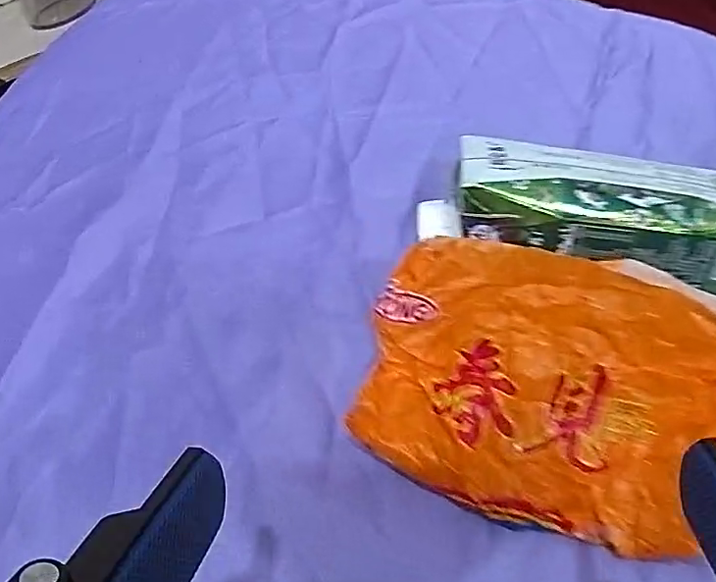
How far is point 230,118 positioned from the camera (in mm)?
302

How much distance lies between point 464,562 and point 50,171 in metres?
0.269

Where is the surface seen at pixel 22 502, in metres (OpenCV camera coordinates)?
(-0.124, 0.075, 0.185)

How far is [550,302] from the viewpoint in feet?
0.562

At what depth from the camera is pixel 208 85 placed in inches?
12.57

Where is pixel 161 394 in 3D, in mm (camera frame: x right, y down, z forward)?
(-73, 37, 211)

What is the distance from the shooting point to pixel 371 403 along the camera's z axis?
0.181 meters

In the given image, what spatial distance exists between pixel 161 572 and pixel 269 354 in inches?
5.34

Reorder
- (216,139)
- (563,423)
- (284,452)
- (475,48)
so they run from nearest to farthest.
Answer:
(563,423), (284,452), (216,139), (475,48)

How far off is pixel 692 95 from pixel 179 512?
13.43 inches

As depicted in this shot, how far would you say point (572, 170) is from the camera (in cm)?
20.4

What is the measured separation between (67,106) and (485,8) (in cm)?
26.6

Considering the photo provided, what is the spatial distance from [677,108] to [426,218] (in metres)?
0.182

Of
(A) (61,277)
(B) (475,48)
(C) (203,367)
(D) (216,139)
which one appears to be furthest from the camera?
(B) (475,48)

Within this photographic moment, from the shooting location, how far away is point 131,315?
0.232m

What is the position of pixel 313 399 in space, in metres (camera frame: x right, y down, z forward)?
(-0.016, 0.038, 0.209)

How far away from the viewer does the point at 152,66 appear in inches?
13.26

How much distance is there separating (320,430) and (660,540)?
0.118m

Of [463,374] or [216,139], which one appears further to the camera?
[216,139]

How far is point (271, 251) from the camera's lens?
249mm

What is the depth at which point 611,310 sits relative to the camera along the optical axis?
0.554 feet

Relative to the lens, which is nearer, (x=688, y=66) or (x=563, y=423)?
(x=563, y=423)

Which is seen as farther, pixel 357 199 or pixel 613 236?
pixel 357 199
